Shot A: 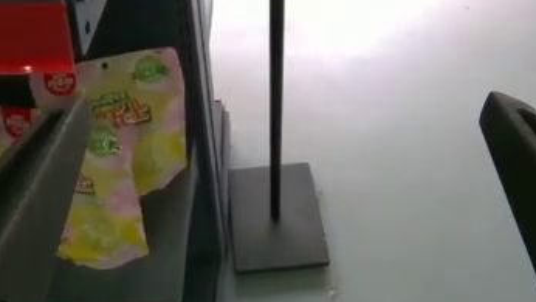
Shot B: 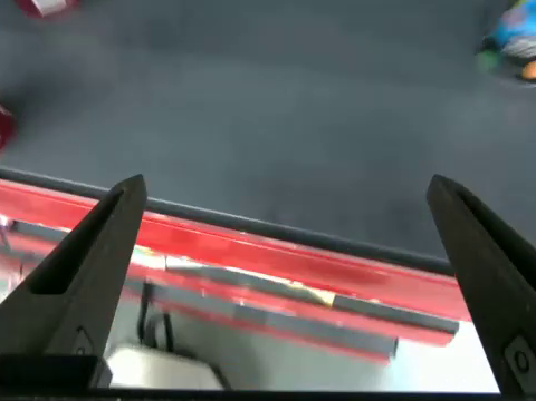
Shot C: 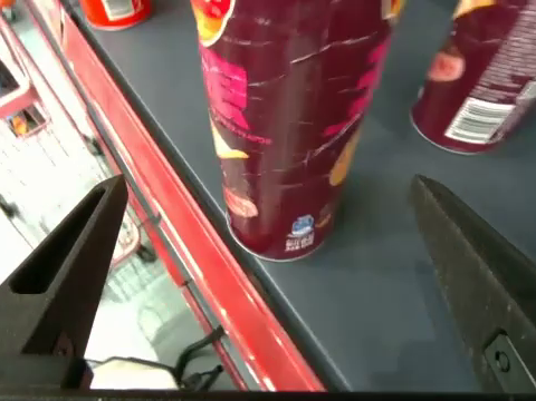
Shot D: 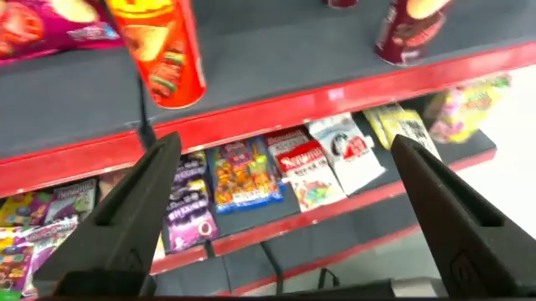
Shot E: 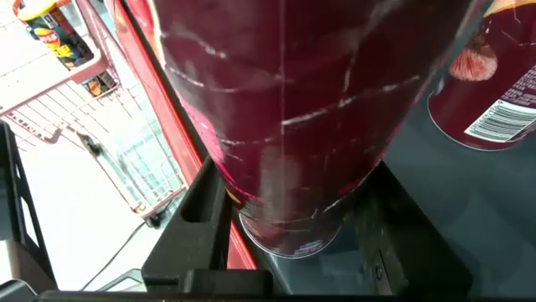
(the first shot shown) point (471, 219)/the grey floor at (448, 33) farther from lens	The grey floor at (448, 33).
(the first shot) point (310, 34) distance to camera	1.7 m.
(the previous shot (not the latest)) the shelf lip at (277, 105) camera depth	0.3 m.
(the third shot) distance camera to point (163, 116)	0.3 m.
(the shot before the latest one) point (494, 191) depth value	1.3 m.
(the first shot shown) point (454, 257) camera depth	1.2 m.
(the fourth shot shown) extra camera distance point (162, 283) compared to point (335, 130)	0.2 m.
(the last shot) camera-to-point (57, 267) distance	1.1 m.
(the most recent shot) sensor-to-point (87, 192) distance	1.2 m.
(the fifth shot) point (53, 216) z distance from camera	1.2 m.
